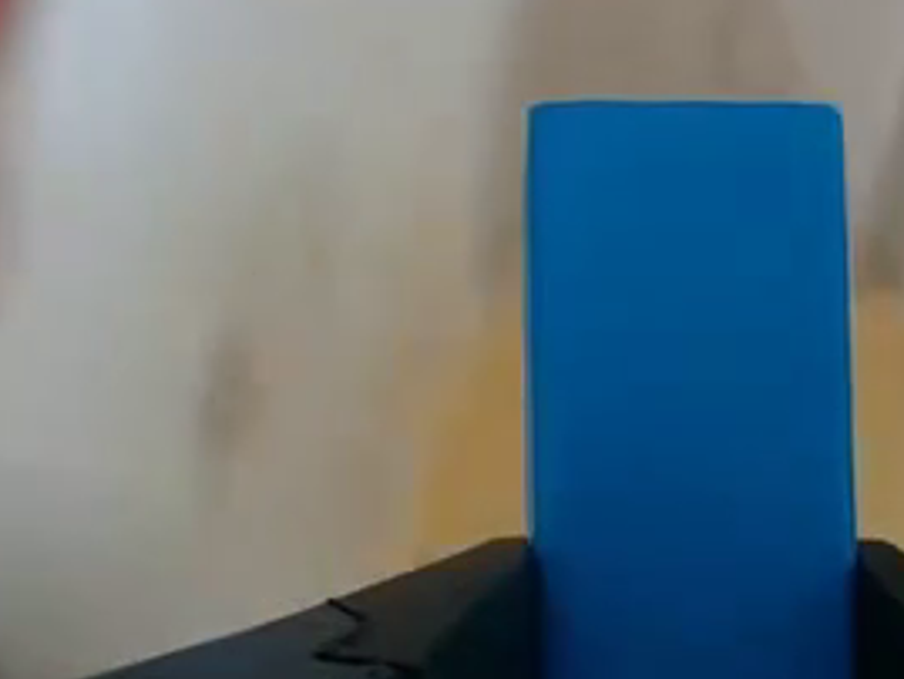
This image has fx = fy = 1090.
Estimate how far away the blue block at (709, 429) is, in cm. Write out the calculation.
Physical span ≈ 3.1 cm
Edges: (530, 435), (852, 426)
Span in pixels = √((852 − 530)² + (435 − 426)²) = 322 px
Depth = focal length × physical span ÷ span in pixels = 1090 × 3.1 ÷ 322 = 10.5 cm
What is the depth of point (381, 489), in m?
0.243
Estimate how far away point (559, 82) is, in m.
0.229
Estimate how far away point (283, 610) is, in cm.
24.5
